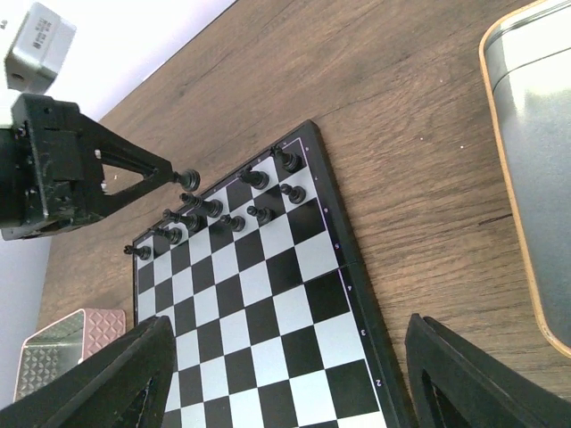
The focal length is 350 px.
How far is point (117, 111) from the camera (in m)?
0.631
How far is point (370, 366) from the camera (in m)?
0.227
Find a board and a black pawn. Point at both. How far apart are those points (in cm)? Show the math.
Board: at (270, 307), depth ≈ 28.6 cm
Black pawn: at (236, 223), depth ≈ 32.5 cm
Difference in the image plane ≈ 7.5 cm
Depth difference = 32.5 - 28.6 = 3.9 cm
Total distance = √(difference in the image plane² + depth difference²) = √(7.5² + 3.9²) = 8.5 cm
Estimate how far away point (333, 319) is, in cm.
25.1
